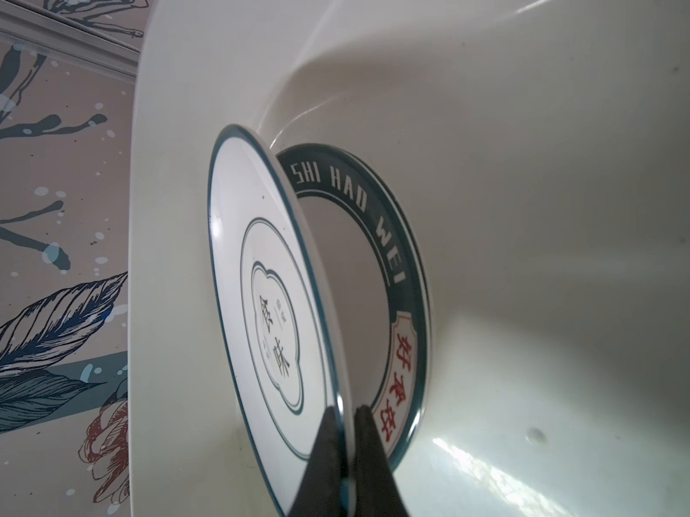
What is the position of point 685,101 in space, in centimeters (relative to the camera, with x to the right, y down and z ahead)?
(8.6, -3.7, 7.2)

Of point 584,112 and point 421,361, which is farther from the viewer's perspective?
point 421,361

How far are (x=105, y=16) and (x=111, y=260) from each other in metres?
0.34

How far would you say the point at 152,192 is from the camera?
0.20 meters

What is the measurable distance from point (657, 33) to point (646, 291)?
6.4 centimetres

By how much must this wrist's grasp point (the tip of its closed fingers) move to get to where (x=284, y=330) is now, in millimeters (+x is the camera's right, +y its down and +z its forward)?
(-28, -17, 45)

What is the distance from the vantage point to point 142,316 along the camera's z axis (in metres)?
0.21

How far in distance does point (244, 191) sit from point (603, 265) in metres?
0.14

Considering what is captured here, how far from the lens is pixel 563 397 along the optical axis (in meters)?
0.10

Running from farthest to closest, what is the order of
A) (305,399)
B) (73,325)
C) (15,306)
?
1. (73,325)
2. (15,306)
3. (305,399)

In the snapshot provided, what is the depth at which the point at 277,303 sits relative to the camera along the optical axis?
0.461 ft

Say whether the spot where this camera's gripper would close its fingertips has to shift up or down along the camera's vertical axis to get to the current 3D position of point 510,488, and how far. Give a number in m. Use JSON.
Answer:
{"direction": "down", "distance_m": 0.031}

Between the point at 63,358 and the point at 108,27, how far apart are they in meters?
0.48

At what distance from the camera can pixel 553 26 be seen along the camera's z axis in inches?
3.45

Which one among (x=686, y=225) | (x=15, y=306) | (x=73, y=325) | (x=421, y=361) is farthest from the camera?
(x=73, y=325)

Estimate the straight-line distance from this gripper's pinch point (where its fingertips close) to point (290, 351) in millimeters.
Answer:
53

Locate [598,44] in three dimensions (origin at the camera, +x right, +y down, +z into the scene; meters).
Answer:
(0.072, -0.057, 0.081)

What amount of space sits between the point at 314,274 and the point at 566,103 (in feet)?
0.30

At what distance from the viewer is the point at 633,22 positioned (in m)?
0.08

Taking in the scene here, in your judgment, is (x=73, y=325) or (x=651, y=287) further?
(x=73, y=325)

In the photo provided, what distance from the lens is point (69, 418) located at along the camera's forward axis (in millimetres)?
489

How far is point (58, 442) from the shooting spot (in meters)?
0.48

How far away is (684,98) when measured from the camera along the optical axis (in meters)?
0.07

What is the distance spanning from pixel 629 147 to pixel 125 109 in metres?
0.64

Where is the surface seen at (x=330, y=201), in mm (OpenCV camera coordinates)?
(-8, -30, 160)

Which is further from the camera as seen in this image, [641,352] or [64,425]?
[64,425]

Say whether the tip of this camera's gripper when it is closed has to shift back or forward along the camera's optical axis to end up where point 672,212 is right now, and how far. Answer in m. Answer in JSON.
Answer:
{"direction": "back", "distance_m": 0.020}
